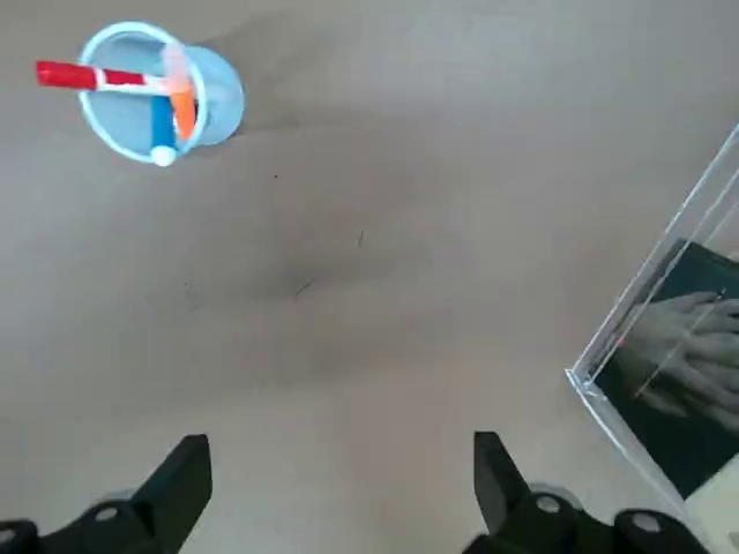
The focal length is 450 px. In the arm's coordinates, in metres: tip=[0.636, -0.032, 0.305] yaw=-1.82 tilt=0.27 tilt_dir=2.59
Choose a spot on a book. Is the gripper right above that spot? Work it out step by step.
Book: at (679, 368)
Going straight down, the gripper lands at: (387, 223)
Error right in the picture ~ 0.250 m
Error up in the picture ~ -0.101 m
Picture right, in the arm's axes = (cos(yaw), sin(yaw)) = (cos(-1.82), sin(-1.82)) = (-0.247, -0.969)
Picture up, in the arm's axes = (-sin(yaw), cos(yaw)) = (0.969, -0.247)
Move = error right * picture right + error up * picture up = 0.250 * (-0.247, -0.969) + (-0.101) * (0.969, -0.247) = (-0.160, -0.217) m
Target = tip + move = (0.636, -0.032) + (-0.160, -0.217) = (0.476, -0.249) m
Length of the move = sqrt((-0.160)**2 + (-0.217)**2) = 0.270 m
Lined up (within 0.02 m)? 0.270 >= 0.02, so no
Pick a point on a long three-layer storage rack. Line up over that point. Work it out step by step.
Long three-layer storage rack: at (643, 302)
Going straight down, the gripper lands at: (387, 223)
Error right in the picture ~ 0.249 m
Error up in the picture ~ -0.073 m
Picture right, in the arm's axes = (cos(yaw), sin(yaw)) = (cos(-1.82), sin(-1.82)) = (-0.247, -0.969)
Picture up, in the arm's axes = (-sin(yaw), cos(yaw)) = (0.969, -0.247)
Move = error right * picture right + error up * picture up = 0.249 * (-0.247, -0.969) + (-0.073) * (0.969, -0.247) = (-0.132, -0.223) m
Target = tip + move = (0.636, -0.032) + (-0.132, -0.223) = (0.504, -0.255) m
Length of the move = sqrt((-0.132)**2 + (-0.223)**2) = 0.259 m
Lined up already (within 0.02 m)? 0.259 >= 0.02, so no
